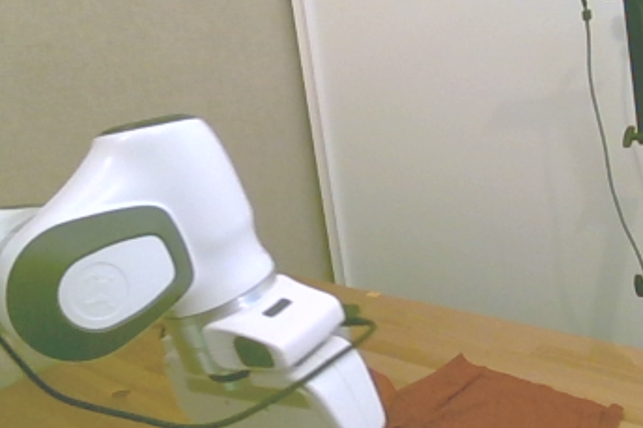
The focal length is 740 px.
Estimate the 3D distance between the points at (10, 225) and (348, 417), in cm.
26.7
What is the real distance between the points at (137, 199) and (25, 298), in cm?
8.9
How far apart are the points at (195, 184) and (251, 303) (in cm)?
9.3
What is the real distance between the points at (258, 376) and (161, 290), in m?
0.12
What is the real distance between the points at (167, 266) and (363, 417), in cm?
16.9
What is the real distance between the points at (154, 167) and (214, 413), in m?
0.22
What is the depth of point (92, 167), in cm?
48.0
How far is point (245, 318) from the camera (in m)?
0.50
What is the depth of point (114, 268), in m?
0.44
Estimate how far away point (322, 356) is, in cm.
49.7
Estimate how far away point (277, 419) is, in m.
0.54
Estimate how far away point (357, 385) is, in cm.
50.7
